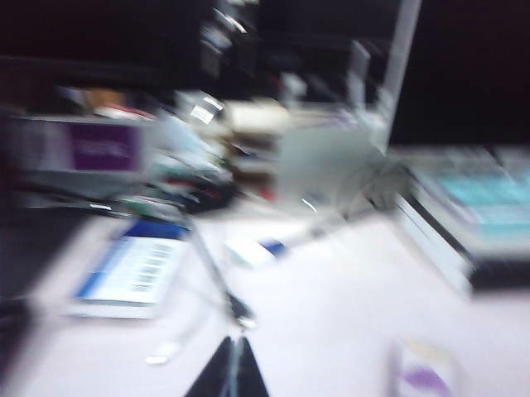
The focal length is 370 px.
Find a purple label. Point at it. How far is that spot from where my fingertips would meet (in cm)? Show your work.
Where the fingertips would meet: pixel (235, 350), depth ≈ 9.5 cm
Purple label: pixel (103, 148), depth ≈ 60.3 cm
Forward = object depth − fingertip depth = 60.3 − 9.5 = 50.8 cm
Right of the fingertips ≈ -25.9 cm
Down from the fingertips ≈ -12.0 cm
Distance = √(forward² + right² + down²) = √(50.8² + (-25.9)² + (-12.0)²) = 58.3 cm
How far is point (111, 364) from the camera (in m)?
0.372
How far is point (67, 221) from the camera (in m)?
0.581
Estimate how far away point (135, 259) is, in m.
0.494
